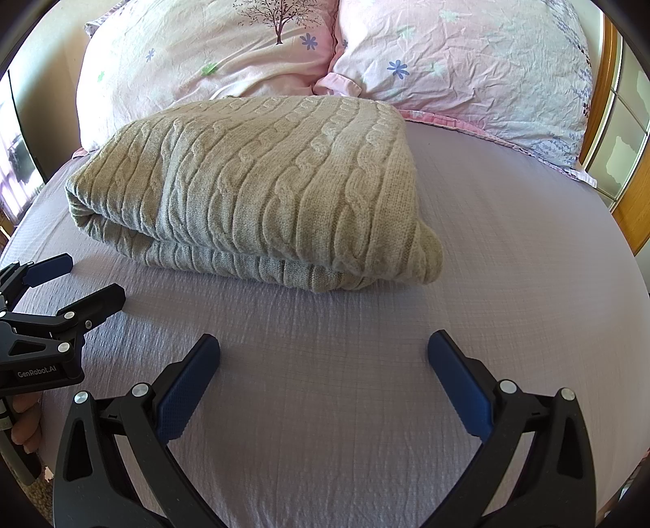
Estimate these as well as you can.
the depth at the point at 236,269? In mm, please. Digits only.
116
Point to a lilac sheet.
508,264
